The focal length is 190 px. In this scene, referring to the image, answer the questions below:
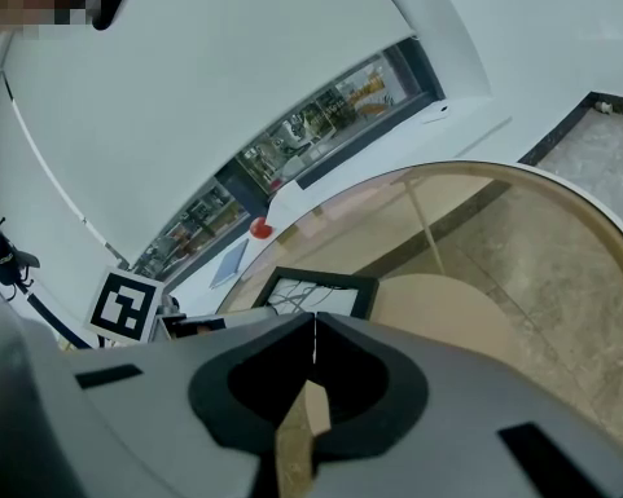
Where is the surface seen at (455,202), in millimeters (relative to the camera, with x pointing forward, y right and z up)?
(281, 246, 74)

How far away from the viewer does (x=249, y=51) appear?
0.41m

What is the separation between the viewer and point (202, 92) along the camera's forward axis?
475 mm

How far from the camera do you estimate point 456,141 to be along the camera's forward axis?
1.441ft

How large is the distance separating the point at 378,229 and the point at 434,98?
26.69 inches

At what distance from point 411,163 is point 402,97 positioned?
62.9cm

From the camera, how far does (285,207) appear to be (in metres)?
0.61

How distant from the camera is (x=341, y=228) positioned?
0.45 m

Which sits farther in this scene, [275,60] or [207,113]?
[207,113]

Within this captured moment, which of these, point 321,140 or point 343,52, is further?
point 321,140

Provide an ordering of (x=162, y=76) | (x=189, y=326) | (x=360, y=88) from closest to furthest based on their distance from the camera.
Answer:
(x=189, y=326) < (x=162, y=76) < (x=360, y=88)

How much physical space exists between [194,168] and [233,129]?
0.680ft

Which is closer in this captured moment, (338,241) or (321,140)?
(338,241)

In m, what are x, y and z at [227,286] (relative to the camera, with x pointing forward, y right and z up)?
(0.638, -0.281, -0.130)

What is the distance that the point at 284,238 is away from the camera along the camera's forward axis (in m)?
0.46

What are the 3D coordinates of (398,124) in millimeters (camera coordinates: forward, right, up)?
(649, 351, 494)

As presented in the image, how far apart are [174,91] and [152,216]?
0.52 metres

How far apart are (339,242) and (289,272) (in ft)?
0.74

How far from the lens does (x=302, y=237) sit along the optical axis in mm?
465

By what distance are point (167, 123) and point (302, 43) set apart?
533 mm

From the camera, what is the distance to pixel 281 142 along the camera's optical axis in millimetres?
964

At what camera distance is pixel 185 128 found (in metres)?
0.54

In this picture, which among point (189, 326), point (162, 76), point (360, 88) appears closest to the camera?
point (189, 326)
